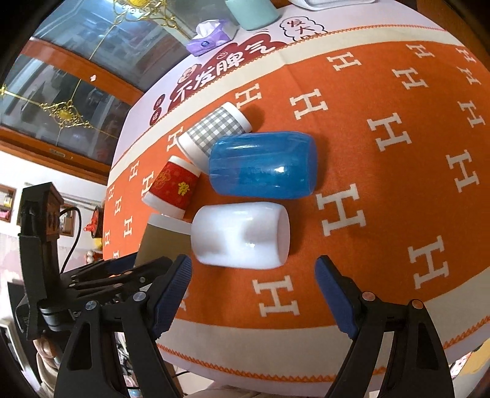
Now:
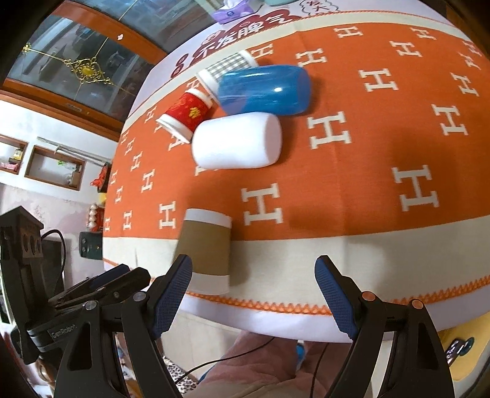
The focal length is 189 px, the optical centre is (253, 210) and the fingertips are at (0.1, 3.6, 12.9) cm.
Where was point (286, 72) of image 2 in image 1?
[287, 145]
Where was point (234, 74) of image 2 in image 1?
[223, 143]
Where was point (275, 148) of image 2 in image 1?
[286, 245]
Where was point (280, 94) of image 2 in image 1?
[283, 175]
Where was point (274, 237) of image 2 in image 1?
[292, 326]
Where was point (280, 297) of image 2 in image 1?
[296, 371]
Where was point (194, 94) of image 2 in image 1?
[179, 164]
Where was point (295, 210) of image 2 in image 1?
[311, 302]
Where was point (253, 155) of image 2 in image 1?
[264, 257]
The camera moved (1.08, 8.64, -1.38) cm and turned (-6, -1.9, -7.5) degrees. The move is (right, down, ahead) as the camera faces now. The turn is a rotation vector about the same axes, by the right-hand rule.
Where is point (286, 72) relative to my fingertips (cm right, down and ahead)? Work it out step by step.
Same point in image 1: (287, 145)
Lens distortion: too large to triangulate
Estimated depth ≈ 16.3 cm
Right of the camera ≈ 3.7 cm
Down from the camera ≈ -15.1 cm
From the fingertips = (right, down, depth) - fingertips = (3.7, -15.1, 16.3) - (0.1, 3.6, 12.9) = (3.6, -18.7, 3.4) cm
Would closing now pinch that exact spot? no
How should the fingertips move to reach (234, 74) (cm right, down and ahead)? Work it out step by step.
Same point in image 1: (223, 143)
Lens distortion: too large to triangulate
Estimated depth ≈ 19.2 cm
Right of the camera ≈ -2.4 cm
Down from the camera ≈ -17.3 cm
From the fingertips = (right, down, depth) - fingertips = (-2.4, -17.3, 19.2) - (0.1, 3.6, 12.9) = (-2.5, -20.9, 6.3) cm
Would closing now pinch that exact spot? no
